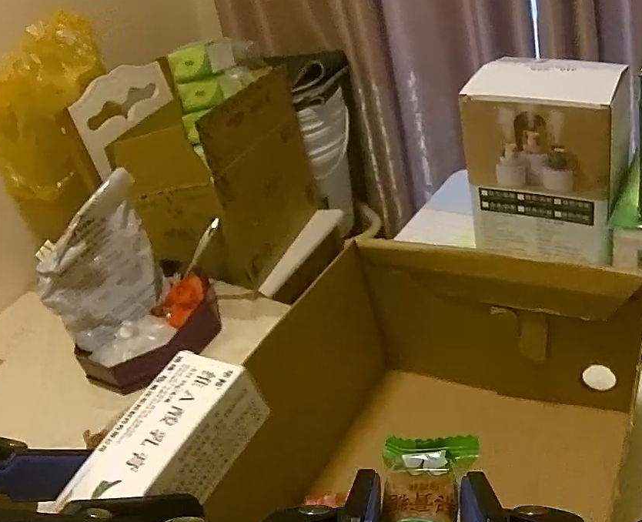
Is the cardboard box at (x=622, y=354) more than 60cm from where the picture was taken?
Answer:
No
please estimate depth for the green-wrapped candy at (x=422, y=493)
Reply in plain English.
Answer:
The green-wrapped candy at (x=422, y=493) is at a depth of 13.1cm.
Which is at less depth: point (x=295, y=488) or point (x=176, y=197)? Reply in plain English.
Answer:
Between point (x=295, y=488) and point (x=176, y=197), the one more in the foreground is point (x=295, y=488).
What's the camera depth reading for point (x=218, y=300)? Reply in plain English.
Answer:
Seen from the camera, point (x=218, y=300) lies at a depth of 118.7cm.
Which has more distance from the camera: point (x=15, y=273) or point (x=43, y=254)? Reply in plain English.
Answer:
Comparing point (x=15, y=273) and point (x=43, y=254), the more distant object is point (x=15, y=273).
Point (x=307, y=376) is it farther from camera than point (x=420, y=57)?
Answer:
No
